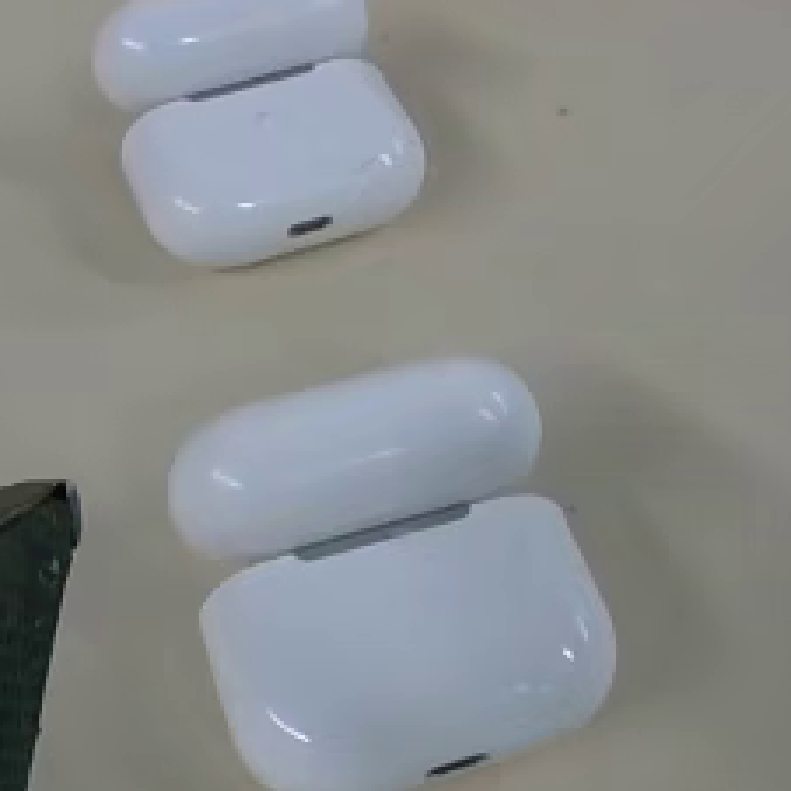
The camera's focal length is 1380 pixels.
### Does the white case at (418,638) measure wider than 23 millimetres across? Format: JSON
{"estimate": true}

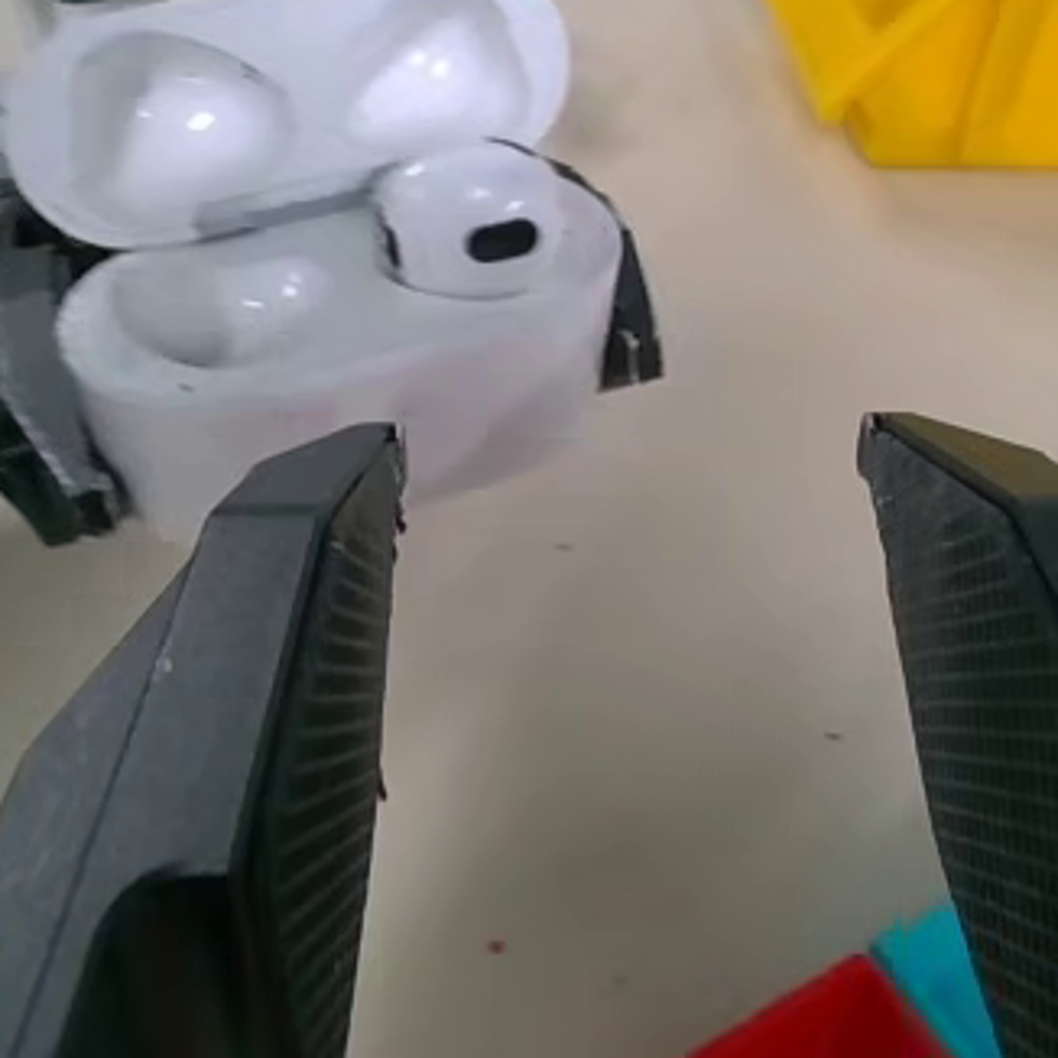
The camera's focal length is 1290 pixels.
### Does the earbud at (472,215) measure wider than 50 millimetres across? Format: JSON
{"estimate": false}

